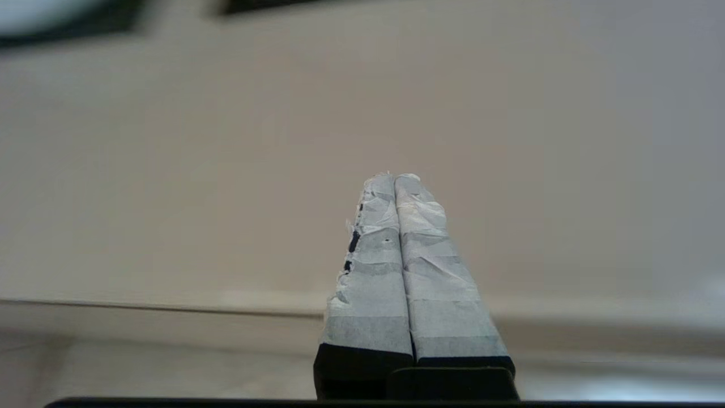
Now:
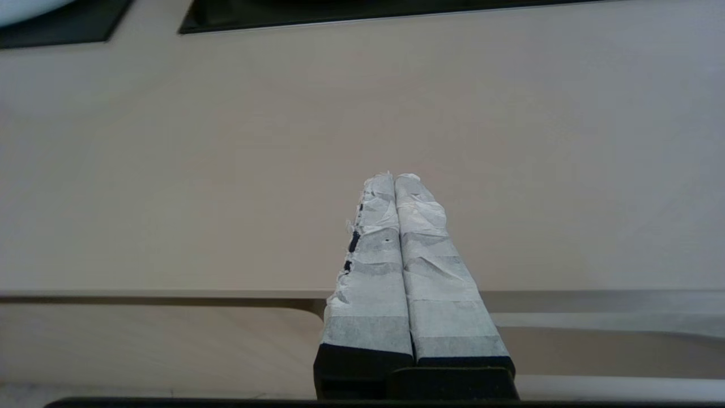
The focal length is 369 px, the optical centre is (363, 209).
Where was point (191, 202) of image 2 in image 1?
[232, 203]
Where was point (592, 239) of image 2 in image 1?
[661, 248]
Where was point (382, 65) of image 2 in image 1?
[422, 42]
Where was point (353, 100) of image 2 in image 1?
[392, 85]
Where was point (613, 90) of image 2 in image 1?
[697, 61]
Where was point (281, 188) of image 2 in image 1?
[320, 188]
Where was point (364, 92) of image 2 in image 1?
[403, 75]
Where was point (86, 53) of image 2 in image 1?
[118, 43]
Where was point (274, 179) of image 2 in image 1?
[312, 178]
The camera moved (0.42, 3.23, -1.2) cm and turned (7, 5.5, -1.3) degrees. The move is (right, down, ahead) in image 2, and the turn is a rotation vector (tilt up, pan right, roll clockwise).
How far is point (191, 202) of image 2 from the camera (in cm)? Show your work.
Match in image 1: (232, 203)
Lens distortion: small
Without the rotation = (232, 203) rotated by (-7, -5.5, 1.3) degrees = (189, 245)
Shift in y = 245 - 202 = 43 px
Pixels from centre = 245 - 209 = 36 px
Depth = (focal length * move down - pixels from centre * move ahead) / shift = (369 * 3.23 - 36 * (-1.2)) / 43 = (1191.87 - (-43.2)) / 43 = 1235.07 / 43 = 28.7 cm
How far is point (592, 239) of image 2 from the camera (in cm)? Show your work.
Match in image 1: (661, 248)
Lens distortion: small
Without the rotation = (661, 248) rotated by (-7, -5.5, 1.3) degrees = (610, 296)
Shift in y = 296 - 239 = 57 px
Pixels from centre = 296 - 209 = 87 px
Depth = (focal length * move down - pixels from centre * move ahead) / shift = (369 * 3.23 - 87 * (-1.2)) / 57 = (1191.87 - (-104.4)) / 57 = 1296.27 / 57 = 22.7 cm
